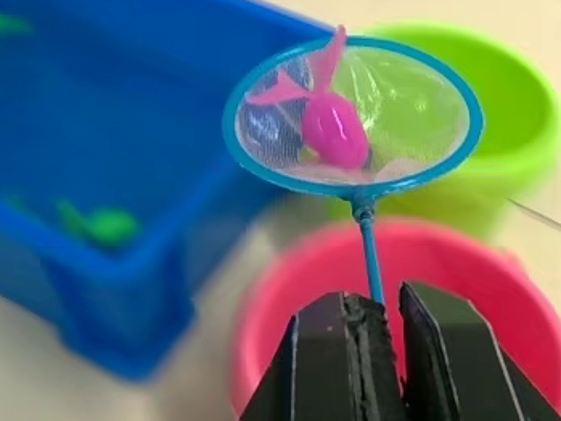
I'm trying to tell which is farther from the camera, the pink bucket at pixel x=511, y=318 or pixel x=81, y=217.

pixel x=81, y=217

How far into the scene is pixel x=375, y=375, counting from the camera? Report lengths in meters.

0.068m

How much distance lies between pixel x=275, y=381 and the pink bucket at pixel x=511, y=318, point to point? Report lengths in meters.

0.198m

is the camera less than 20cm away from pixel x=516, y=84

no

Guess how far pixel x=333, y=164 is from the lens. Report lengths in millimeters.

181mm

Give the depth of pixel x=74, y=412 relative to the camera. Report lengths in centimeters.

27.2cm

